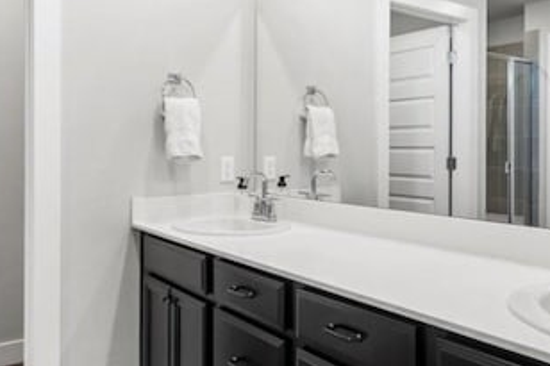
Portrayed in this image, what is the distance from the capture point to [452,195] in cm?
186

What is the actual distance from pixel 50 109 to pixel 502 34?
1.64 metres

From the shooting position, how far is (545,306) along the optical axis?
1.22 meters

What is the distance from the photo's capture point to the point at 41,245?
88.9 inches

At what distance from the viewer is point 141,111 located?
2.47 metres

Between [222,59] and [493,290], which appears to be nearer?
[493,290]

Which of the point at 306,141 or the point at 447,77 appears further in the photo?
the point at 306,141

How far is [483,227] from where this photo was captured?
1.75 m

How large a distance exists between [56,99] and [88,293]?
78cm

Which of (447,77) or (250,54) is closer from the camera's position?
(447,77)

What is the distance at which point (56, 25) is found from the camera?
7.31 feet

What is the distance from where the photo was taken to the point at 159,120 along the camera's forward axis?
2515 millimetres

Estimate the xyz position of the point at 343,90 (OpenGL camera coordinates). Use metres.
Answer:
(0.28, 0.38, -2.31)

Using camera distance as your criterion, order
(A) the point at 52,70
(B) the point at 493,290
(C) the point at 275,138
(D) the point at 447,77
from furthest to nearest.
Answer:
(C) the point at 275,138 → (A) the point at 52,70 → (D) the point at 447,77 → (B) the point at 493,290

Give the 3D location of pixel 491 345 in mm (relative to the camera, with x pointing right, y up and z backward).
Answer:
(398, -295, -1043)

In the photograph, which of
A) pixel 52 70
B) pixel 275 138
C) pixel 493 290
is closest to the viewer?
pixel 493 290

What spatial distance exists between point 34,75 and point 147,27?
0.51 metres

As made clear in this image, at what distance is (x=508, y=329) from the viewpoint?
1.04 metres

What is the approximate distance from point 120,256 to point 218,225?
16.5 inches

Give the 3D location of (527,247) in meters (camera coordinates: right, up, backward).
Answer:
(0.73, -0.18, -1.62)

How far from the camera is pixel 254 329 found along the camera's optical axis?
5.60ft

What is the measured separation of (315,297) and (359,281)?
0.12 metres

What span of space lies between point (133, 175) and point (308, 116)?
78cm
